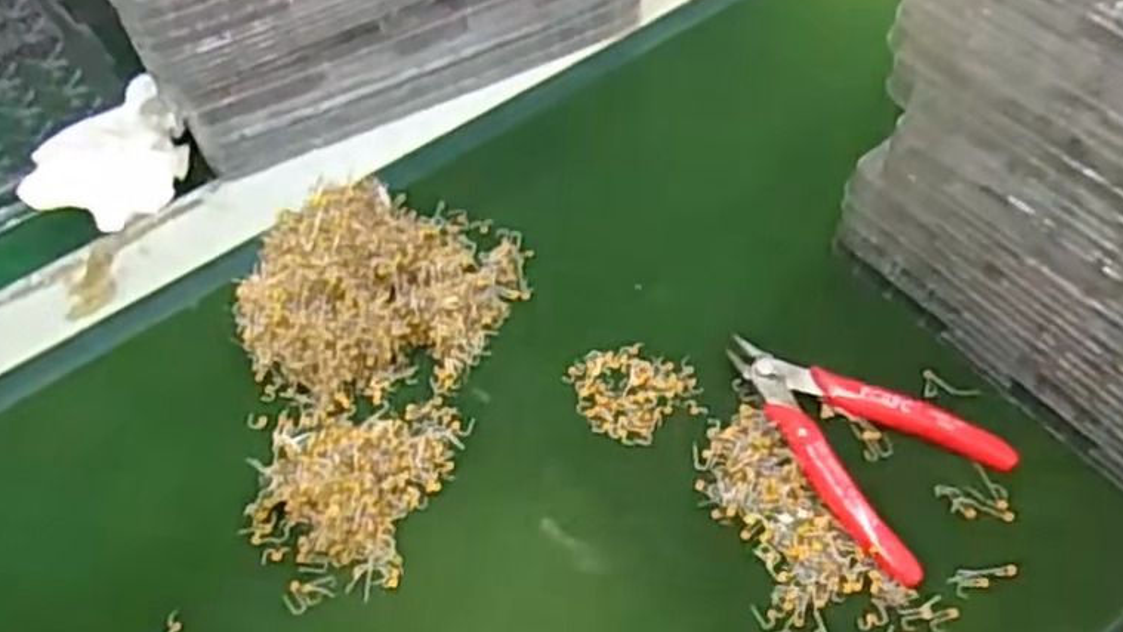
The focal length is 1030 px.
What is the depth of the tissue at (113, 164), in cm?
52.9
